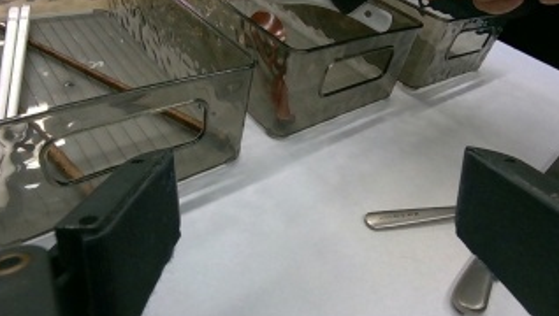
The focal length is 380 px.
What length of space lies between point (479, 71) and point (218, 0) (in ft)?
1.123

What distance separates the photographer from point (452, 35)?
356 millimetres

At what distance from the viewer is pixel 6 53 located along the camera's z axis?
11.36 inches

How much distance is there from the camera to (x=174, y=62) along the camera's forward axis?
0.307 metres

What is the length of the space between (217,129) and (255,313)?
0.350 ft

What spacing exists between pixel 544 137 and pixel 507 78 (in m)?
0.124

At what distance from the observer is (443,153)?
0.320m

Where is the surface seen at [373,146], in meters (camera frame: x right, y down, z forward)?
(0.077, -0.010, 0.310)

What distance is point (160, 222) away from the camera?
9.0 cm

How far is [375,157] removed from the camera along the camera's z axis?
0.987 ft

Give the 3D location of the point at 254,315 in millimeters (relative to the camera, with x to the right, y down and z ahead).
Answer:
(-12, 77, 191)

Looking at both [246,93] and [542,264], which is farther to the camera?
[246,93]

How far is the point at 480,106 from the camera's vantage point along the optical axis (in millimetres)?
395

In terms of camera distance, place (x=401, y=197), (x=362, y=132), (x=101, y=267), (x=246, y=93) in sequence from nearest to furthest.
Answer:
(x=101, y=267) → (x=246, y=93) → (x=401, y=197) → (x=362, y=132)

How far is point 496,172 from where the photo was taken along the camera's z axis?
0.083 metres

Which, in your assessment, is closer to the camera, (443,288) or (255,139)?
(443,288)

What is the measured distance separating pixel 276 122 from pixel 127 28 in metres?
0.193

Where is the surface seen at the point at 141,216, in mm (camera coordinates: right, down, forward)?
(-28, 12, 79)

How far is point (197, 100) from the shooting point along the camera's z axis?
0.684 ft

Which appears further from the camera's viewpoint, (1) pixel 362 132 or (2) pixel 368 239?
(1) pixel 362 132

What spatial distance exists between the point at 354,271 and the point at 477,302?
6.9cm

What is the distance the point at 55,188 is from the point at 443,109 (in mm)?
337

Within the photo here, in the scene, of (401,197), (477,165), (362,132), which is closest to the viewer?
(477,165)
